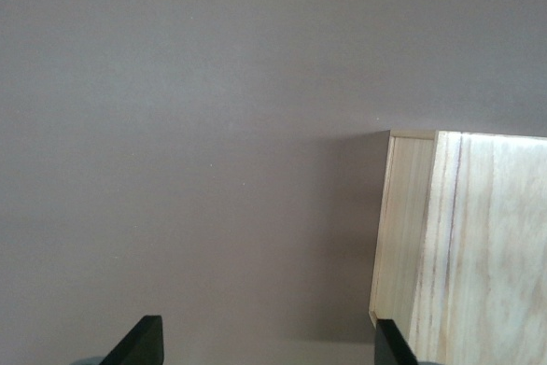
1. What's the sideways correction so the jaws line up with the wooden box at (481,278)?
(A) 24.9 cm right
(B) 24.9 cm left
A
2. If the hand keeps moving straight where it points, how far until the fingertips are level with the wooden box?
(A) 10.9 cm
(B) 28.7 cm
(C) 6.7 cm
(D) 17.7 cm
B
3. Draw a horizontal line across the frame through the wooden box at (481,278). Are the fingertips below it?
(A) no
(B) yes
B
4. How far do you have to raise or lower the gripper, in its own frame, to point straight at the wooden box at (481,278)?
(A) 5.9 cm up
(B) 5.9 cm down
B
